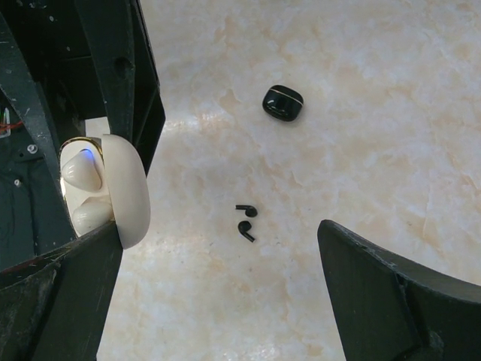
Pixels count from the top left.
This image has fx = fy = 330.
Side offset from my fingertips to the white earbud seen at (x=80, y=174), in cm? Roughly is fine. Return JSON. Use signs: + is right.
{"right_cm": -6}
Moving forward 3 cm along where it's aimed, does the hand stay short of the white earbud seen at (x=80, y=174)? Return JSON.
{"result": false}
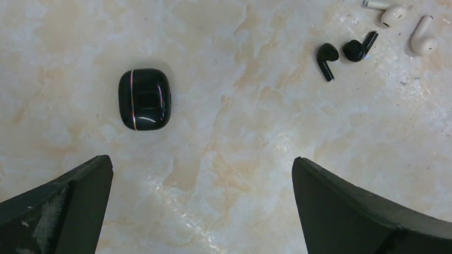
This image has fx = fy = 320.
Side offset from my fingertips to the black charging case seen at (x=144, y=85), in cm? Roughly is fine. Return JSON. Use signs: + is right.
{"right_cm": -5}
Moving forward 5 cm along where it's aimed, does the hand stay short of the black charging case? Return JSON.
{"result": true}
